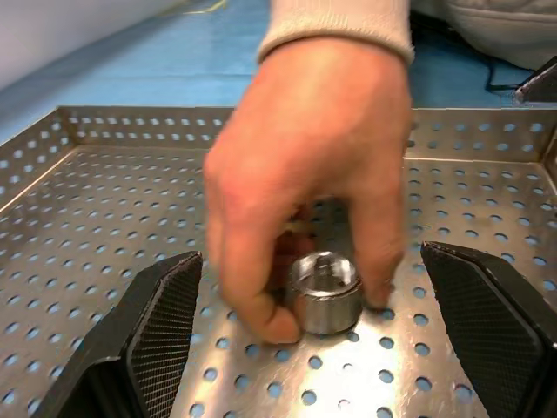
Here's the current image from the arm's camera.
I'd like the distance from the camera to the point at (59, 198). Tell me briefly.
302 mm from the camera.
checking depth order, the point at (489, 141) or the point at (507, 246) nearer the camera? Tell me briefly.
the point at (507, 246)
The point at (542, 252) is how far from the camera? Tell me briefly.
Roughly 195 mm from the viewpoint.
